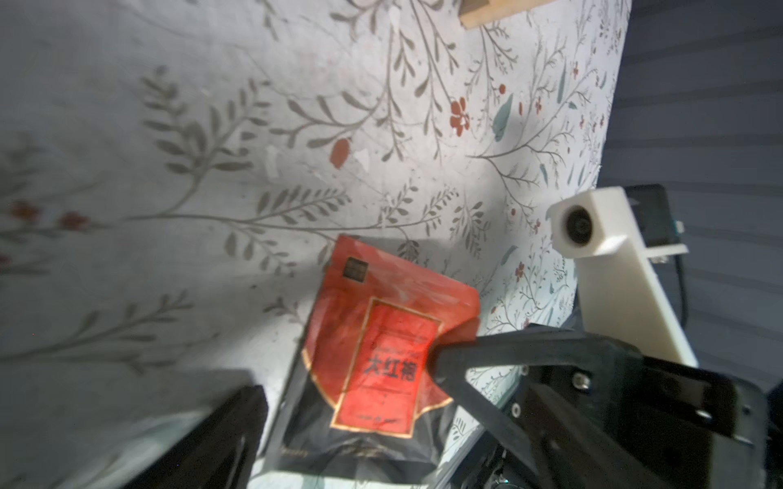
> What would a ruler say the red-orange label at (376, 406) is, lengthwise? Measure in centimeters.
Roughly 5.5 cm at its longest.
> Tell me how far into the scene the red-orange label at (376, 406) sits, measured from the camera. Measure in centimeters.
Roughly 12.5 cm from the viewpoint.
